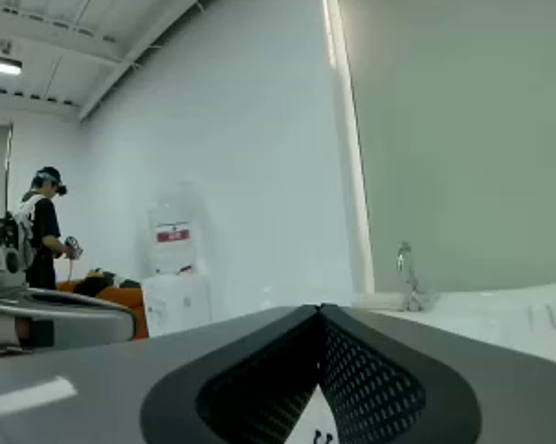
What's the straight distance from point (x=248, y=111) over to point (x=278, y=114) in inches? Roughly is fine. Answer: 8
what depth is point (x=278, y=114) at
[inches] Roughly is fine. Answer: 50
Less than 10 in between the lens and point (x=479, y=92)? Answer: No
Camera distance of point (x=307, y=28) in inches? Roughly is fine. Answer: 44
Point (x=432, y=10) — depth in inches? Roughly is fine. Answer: 34
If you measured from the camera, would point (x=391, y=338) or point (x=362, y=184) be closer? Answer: point (x=391, y=338)
